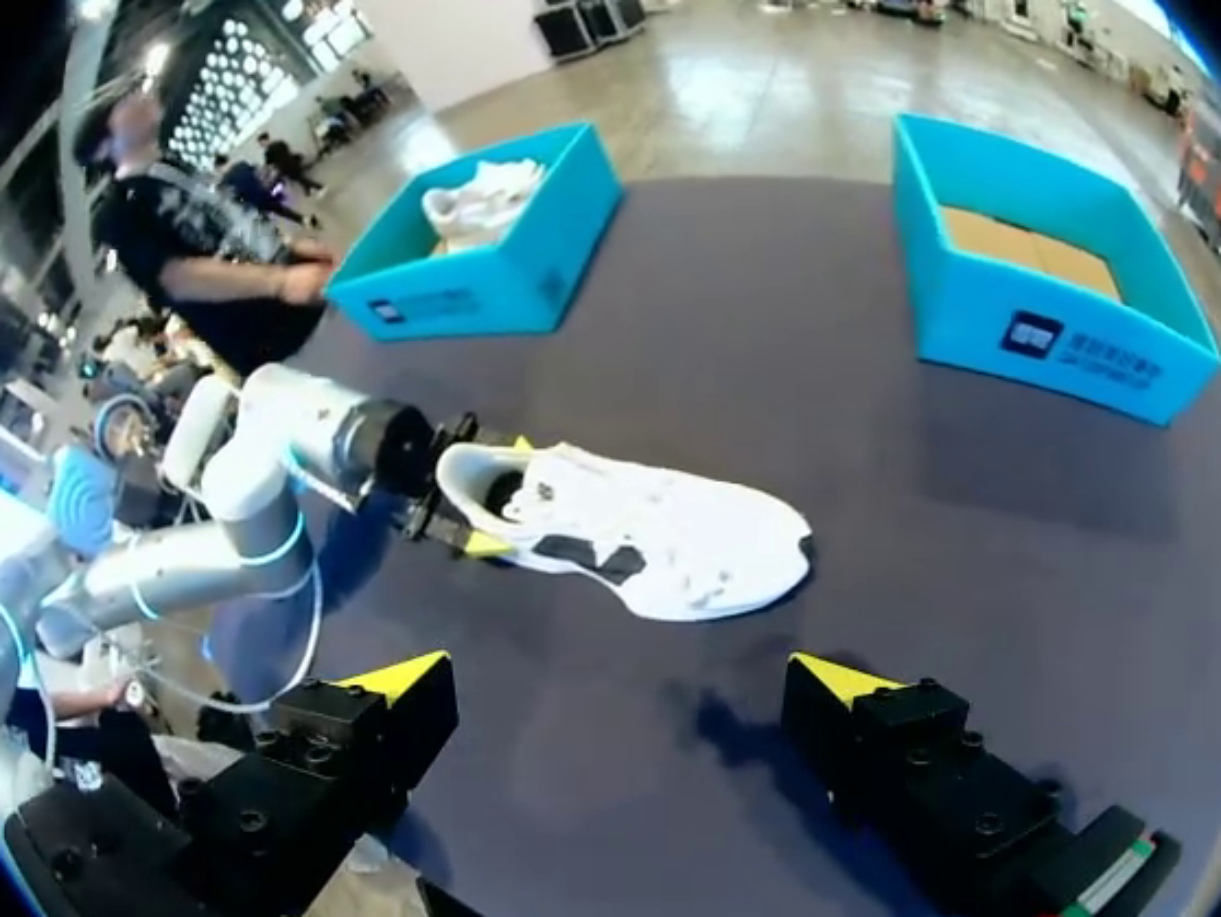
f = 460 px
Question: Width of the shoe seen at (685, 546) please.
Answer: 9.2 centimeters or so.

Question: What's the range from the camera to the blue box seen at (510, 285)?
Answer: It's about 45.9 centimeters away.

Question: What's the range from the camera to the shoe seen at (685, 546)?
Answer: Estimated at 30.7 centimeters.

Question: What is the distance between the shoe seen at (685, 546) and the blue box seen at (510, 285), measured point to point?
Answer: Looks like 34.6 centimeters.

